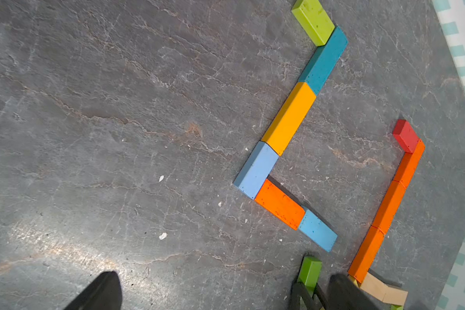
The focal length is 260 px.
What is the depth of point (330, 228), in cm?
41.7
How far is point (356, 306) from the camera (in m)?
0.076
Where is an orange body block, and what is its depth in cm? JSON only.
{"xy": [272, 197], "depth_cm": 33.1}
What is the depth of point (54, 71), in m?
0.217
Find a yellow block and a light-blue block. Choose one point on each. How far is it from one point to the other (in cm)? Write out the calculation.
Yellow block: at (295, 108), depth ≈ 33.0 cm
Light-blue block: at (259, 165), depth ≈ 31.3 cm
Offset in the image plane ≈ 8.1 cm
Depth offset = 33.0 − 31.3 = 1.7 cm
Total distance = √(offset in the image plane² + depth offset²) = √(8.1² + 1.7²) = 8.3 cm
